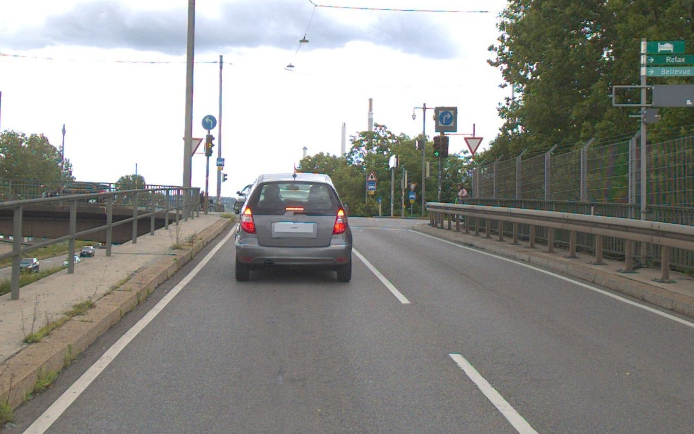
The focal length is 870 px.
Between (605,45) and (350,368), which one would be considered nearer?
(350,368)

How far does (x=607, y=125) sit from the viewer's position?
20266 mm

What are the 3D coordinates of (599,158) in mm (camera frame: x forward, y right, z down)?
(19611, 5667, -1252)

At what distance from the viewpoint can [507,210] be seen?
20956 millimetres

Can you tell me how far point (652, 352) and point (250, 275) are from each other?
20.7 feet

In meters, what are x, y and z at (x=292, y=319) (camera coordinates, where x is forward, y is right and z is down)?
(9.52, -0.59, 1.06)

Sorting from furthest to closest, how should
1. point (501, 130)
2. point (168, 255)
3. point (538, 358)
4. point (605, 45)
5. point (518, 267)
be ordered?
point (501, 130), point (605, 45), point (518, 267), point (168, 255), point (538, 358)

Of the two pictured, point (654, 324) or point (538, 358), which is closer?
point (538, 358)

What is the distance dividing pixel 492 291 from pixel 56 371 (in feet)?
23.2

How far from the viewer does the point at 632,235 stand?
535 inches

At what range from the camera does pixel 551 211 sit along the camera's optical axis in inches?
787

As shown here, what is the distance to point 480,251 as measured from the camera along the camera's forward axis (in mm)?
19700

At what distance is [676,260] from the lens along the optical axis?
45.3ft

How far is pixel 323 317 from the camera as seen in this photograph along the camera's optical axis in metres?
9.51

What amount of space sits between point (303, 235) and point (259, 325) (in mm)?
3496

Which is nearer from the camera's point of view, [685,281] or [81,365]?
[81,365]

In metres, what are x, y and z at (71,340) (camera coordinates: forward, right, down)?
(7.17, -2.28, 0.97)

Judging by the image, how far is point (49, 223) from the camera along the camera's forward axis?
37.4m

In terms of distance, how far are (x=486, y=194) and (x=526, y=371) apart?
68.6 ft

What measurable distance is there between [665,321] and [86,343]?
6.20 metres

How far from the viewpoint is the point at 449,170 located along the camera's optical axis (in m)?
79.5

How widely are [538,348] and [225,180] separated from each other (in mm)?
56140

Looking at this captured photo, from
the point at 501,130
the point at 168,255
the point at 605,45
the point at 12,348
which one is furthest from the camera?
the point at 501,130
